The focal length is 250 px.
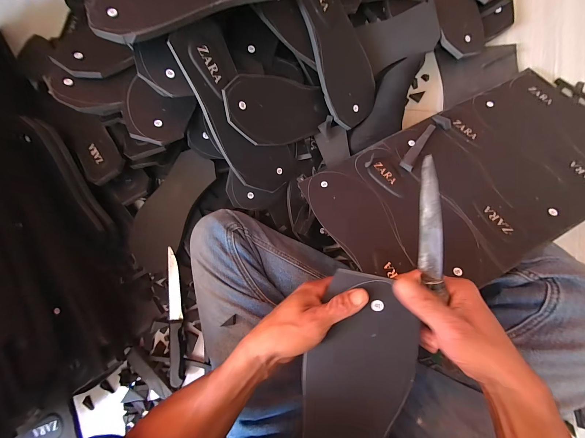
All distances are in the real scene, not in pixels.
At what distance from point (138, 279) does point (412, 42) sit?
27.19 inches

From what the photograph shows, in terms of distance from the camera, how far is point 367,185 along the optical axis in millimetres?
406

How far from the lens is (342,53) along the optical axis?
41.4 centimetres

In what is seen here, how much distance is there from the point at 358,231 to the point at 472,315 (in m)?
0.186

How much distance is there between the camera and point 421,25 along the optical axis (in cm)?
44.6

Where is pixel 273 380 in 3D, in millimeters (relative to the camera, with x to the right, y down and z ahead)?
(-27, 233, 360)

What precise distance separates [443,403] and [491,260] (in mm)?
195

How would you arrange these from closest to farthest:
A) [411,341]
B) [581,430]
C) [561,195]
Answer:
[411,341]
[561,195]
[581,430]

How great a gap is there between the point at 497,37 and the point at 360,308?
2.069 ft

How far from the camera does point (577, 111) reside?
0.443m

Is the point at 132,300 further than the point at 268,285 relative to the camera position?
Yes

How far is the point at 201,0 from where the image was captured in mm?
314

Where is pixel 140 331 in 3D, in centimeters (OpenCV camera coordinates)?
(-30.9, 23.0, 50.9)

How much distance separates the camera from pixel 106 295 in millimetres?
479

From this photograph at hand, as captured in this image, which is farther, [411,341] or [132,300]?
[132,300]

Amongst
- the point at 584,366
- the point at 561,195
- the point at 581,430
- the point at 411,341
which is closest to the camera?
the point at 411,341

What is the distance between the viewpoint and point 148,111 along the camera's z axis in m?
0.375

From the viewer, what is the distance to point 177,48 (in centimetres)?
31.8

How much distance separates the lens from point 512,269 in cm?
33.7

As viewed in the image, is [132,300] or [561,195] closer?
[561,195]

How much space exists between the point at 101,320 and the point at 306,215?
1.352 ft

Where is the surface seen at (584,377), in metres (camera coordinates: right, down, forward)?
(0.329, 0.179, 0.282)

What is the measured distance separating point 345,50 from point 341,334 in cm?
43.0
